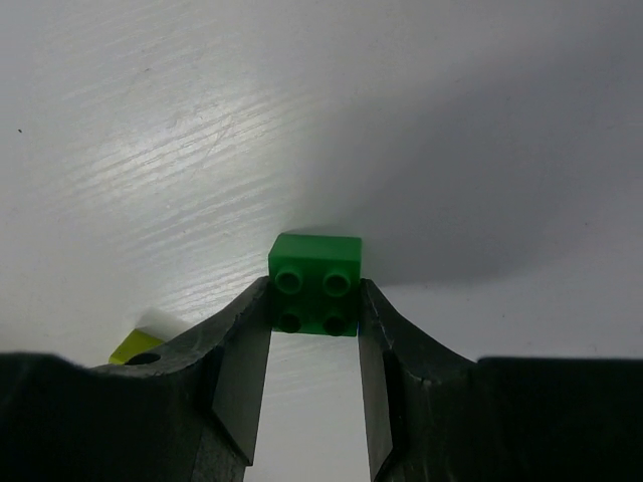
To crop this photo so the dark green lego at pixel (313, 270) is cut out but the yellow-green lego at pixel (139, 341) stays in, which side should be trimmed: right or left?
right
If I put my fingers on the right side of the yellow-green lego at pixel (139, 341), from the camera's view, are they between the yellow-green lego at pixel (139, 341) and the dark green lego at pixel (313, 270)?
yes
